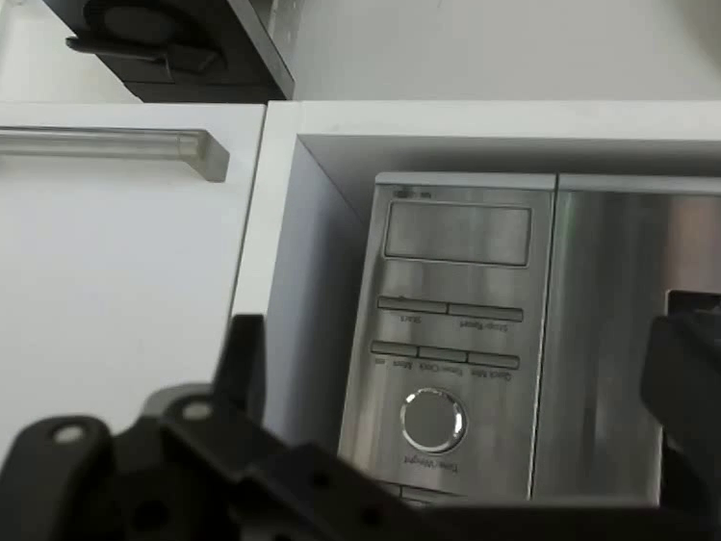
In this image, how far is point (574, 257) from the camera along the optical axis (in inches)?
12.82

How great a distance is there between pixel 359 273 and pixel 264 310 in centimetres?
15.9

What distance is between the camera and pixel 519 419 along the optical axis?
0.314m

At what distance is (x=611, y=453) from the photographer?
0.993 ft

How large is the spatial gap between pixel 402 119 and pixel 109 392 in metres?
0.202

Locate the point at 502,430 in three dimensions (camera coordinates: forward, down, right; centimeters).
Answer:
(31.4, 7.0, 6.2)

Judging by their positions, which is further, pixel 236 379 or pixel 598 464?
pixel 598 464

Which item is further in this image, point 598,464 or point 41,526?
point 598,464

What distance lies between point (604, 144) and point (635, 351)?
3.74 inches

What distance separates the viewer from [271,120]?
1.205 ft

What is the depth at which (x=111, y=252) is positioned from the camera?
1.218 feet

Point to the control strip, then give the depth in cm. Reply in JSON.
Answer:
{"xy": [453, 329], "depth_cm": 33.0}

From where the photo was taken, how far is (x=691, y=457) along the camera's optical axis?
0.146m

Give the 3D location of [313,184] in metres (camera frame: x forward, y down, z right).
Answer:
(0.390, -0.048, -0.027)

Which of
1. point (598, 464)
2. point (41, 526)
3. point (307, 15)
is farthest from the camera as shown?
point (307, 15)

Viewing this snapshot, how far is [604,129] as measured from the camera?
1.073 ft

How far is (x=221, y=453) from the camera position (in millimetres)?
103

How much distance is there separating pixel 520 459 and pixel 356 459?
0.073 m
